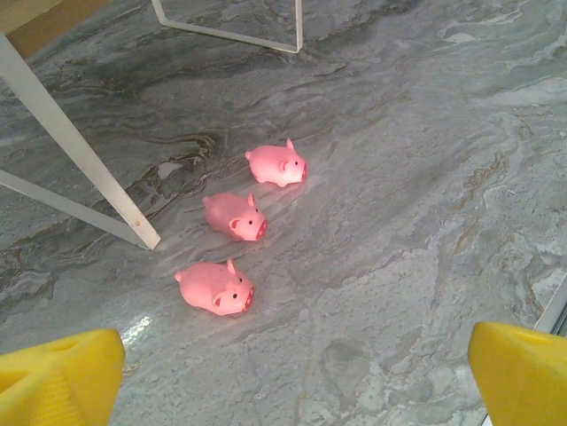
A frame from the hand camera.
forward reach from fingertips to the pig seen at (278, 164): 196 mm
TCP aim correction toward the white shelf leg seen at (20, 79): left: 115 mm; up: 60 mm
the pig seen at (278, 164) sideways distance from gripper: left: 11 mm
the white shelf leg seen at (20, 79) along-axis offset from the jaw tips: 86 mm
